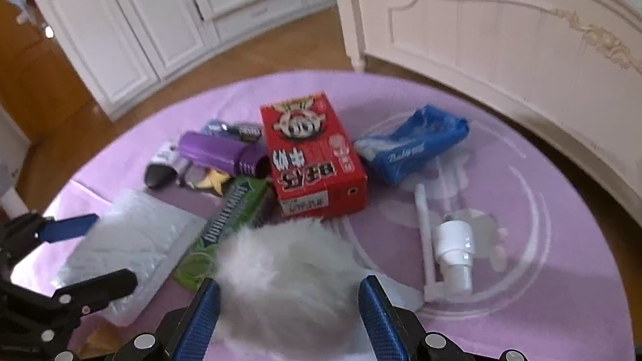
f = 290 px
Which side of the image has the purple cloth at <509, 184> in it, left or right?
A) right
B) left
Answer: A
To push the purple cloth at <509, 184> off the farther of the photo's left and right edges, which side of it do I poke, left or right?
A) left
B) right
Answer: B
